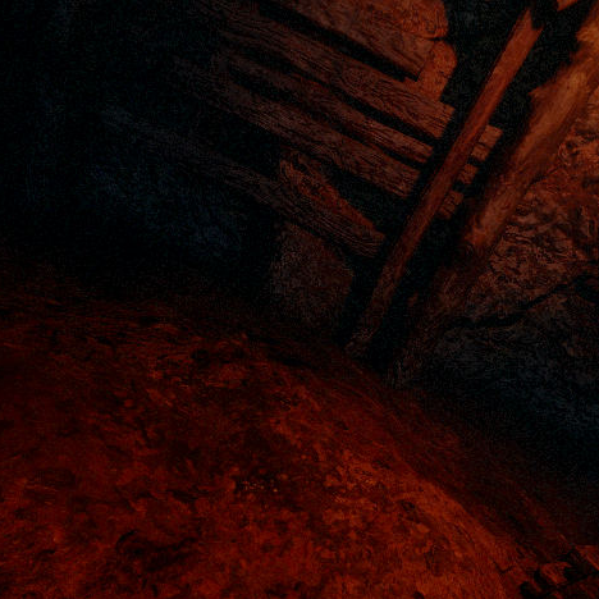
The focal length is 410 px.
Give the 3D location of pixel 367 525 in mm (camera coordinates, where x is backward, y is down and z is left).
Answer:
(-1507, 869, -262)

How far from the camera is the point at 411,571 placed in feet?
4.54

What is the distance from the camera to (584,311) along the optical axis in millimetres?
3988

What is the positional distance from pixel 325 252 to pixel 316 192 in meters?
0.50

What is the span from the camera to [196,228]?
4333 millimetres

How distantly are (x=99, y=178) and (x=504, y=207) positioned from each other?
3695 mm

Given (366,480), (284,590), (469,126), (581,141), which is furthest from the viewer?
(581,141)

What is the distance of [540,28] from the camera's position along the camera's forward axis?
9.11ft

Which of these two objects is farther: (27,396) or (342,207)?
(342,207)

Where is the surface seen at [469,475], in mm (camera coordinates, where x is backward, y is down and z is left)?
(-2652, 1183, -1132)

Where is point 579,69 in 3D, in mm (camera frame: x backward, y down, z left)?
(-2710, -1446, -1778)

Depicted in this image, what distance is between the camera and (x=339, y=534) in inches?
56.8

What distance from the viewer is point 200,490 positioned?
4.88ft

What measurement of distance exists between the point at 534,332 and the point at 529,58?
96.0 inches

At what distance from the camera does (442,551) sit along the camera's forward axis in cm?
154

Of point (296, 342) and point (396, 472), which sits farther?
point (296, 342)

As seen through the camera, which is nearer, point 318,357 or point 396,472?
point 396,472

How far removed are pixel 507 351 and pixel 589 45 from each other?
2643 millimetres

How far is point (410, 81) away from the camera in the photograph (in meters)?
3.42

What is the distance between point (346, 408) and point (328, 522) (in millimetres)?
836

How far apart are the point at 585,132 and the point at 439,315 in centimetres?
194

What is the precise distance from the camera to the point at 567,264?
3.86 metres

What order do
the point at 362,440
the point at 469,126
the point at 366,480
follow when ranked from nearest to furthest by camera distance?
the point at 366,480
the point at 362,440
the point at 469,126
